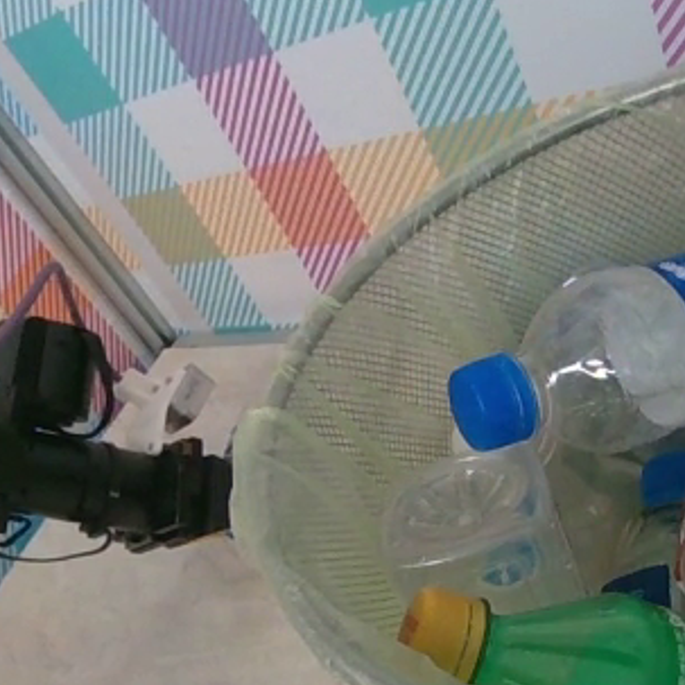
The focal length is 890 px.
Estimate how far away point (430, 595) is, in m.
0.251
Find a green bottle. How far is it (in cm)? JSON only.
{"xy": [613, 656], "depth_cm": 23.5}
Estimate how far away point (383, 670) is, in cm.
21.6
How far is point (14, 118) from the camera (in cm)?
86.0
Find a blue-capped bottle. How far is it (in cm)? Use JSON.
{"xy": [634, 351], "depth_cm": 28.1}
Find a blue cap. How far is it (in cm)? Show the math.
Location: (491, 389)
Endpoints: (480, 359), (508, 443)
Size in pixels = sqrt((508 - 480)^2 + (443 - 359)^2) = 89 px
Physical size ≈ 2.9 cm
Depth = focal length * physical size / size in pixels = 890 * 2.9 / 89 = 29.0 cm
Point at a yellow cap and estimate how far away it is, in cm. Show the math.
Location: (446, 622)
Endpoints: (409, 609), (481, 645)
Size in pixels = sqrt((481 - 409)^2 + (645 - 609)^2) = 80 px
Physical size ≈ 2.2 cm
Depth = focal length * physical size / size in pixels = 890 * 2.2 / 80 = 24.5 cm
